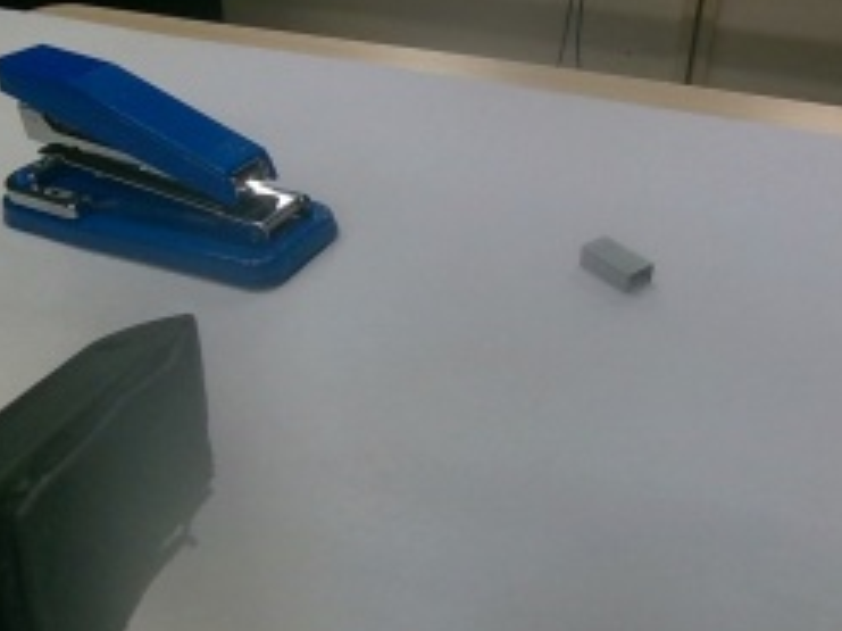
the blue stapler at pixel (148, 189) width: 5.9 cm
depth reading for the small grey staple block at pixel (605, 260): 26.2 cm
